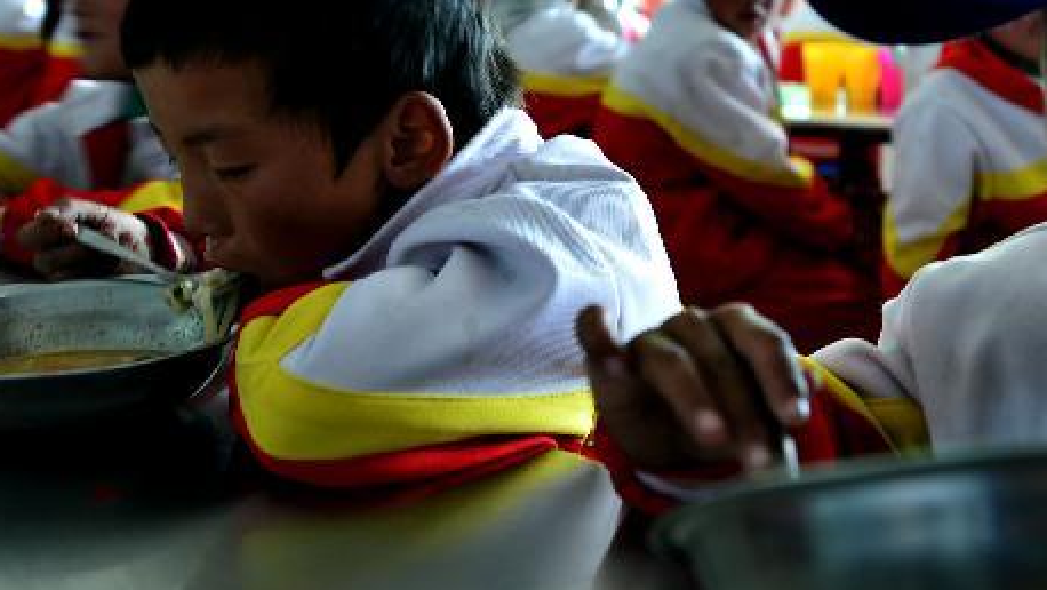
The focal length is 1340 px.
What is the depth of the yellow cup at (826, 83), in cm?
503.1
